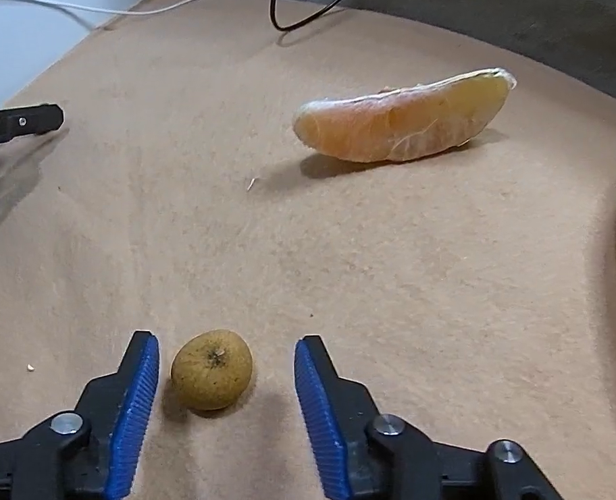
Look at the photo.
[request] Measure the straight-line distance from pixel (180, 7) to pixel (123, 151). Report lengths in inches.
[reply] 8.6
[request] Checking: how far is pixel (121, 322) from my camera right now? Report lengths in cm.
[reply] 15.5
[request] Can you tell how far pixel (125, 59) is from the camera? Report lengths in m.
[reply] 0.293
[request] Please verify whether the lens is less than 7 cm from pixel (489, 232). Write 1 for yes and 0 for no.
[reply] 0
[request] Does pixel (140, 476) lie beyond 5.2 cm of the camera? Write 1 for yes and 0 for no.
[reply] 1
